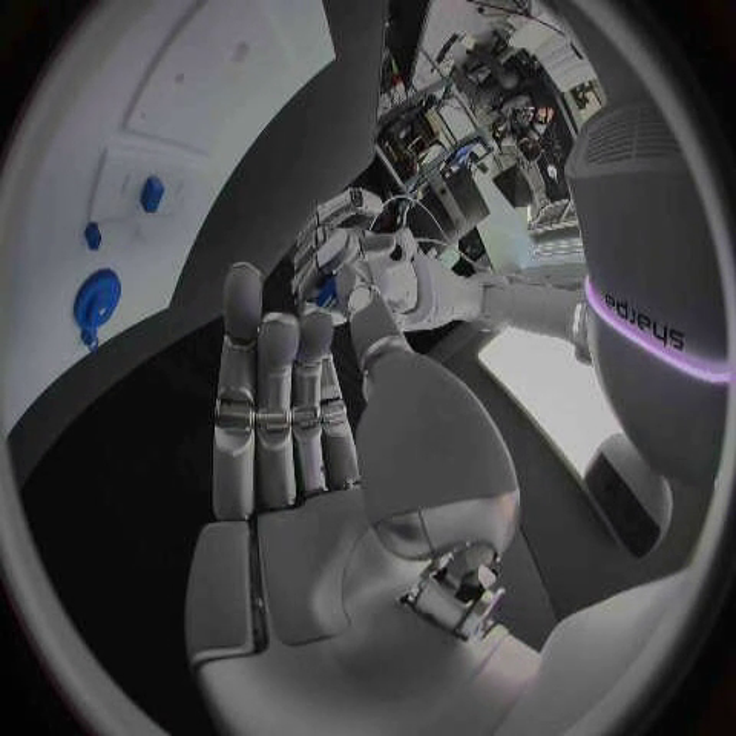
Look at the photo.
camera depth of the point at (482, 316) = 349 millimeters
camera depth of the point at (258, 149) = 187 millimeters
camera depth of the point at (391, 154) = 915 millimeters
camera depth of the point at (206, 204) = 186 millimeters
camera depth of the point at (239, 169) = 190 millimeters
